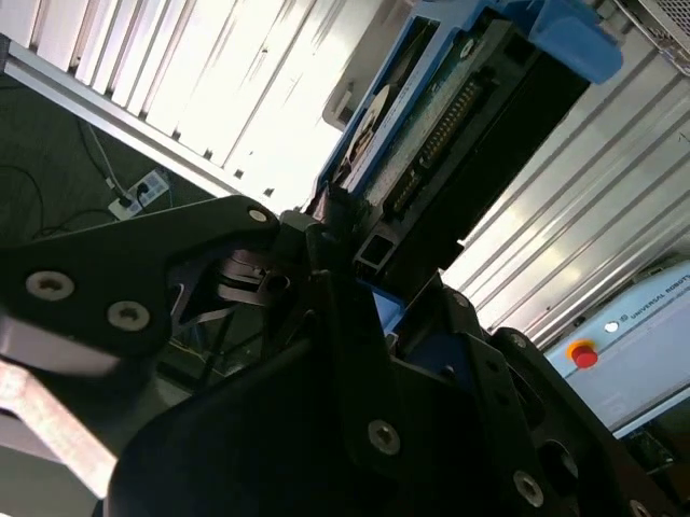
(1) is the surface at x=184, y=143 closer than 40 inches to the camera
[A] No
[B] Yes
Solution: B
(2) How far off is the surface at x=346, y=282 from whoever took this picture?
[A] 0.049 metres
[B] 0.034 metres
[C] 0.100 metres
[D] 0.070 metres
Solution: C
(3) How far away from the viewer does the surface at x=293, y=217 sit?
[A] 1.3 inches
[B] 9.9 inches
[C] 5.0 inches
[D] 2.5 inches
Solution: C
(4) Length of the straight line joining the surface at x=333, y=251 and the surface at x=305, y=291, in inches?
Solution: 0.7 inches
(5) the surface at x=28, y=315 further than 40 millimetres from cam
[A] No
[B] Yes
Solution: B
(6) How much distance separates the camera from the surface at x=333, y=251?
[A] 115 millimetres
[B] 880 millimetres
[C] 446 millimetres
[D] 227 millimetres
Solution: A
